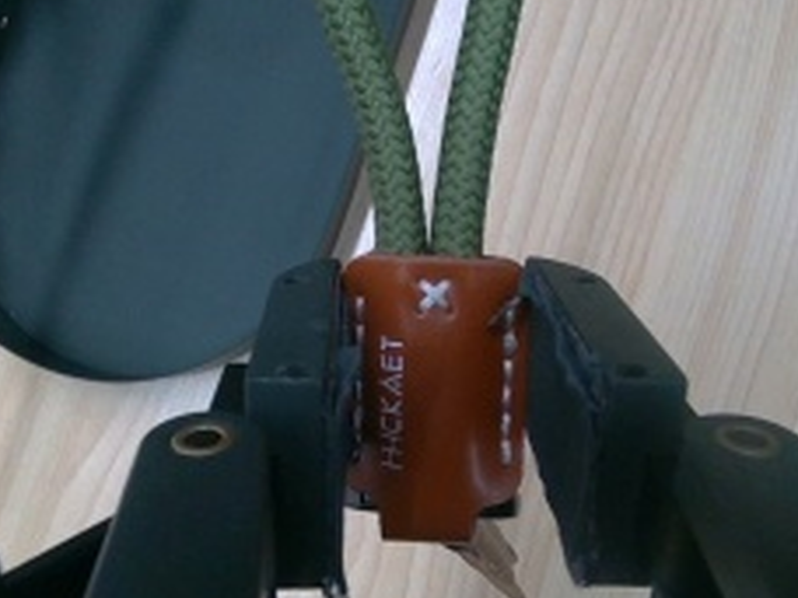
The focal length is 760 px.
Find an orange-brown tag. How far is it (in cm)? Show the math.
Position in the image: (439, 316)
Edges: (435, 257), (435, 540)
Size in the image = 540 - 257 = 283 px
Actual size ≈ 3.8 cm
Depth = focal length · actual size / size in the image = 760 · 3.8 / 283 = 10.2 cm
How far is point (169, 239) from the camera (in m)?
0.286
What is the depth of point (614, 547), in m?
0.082
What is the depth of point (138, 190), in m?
0.287
